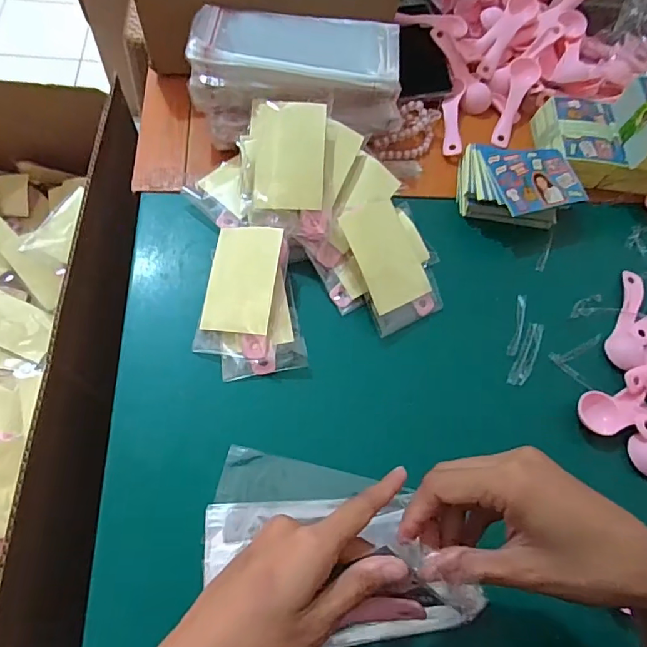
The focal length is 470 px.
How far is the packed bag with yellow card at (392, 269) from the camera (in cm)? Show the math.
Edges: (370, 202), (410, 324)
True span across the view ≈ 11.6 cm
Span in pixels = √((410 - 370)² + (324 - 202)²) = 128 px
Distance = focal length · true span / span in pixels = 470 · 11.6 / 128 = 42.6 cm
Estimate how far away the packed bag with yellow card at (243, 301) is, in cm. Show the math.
Edges: (241, 227), (241, 358)
True span across the view ≈ 11.2 cm
Span in pixels = 358 - 227 = 131 px
Distance = focal length · true span / span in pixels = 470 · 11.2 / 131 = 40.2 cm
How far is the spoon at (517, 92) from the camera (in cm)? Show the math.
Edges: (531, 58), (491, 143)
True span across the view ≈ 10.7 cm
Span in pixels = √((531 - 491)² + (143 - 58)²) = 94 px
Distance = focal length · true span / span in pixels = 470 · 10.7 / 94 = 53.5 cm
